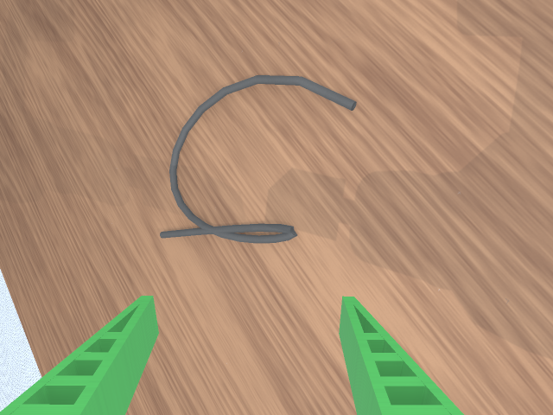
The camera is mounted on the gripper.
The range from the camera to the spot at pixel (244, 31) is twenty-two centimetres.
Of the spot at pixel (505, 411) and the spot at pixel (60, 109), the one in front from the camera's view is the spot at pixel (505, 411).
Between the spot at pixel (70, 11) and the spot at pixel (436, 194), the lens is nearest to the spot at pixel (436, 194).
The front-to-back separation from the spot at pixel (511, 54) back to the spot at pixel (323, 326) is five centimetres.
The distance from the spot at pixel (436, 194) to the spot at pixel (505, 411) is eleven centimetres.
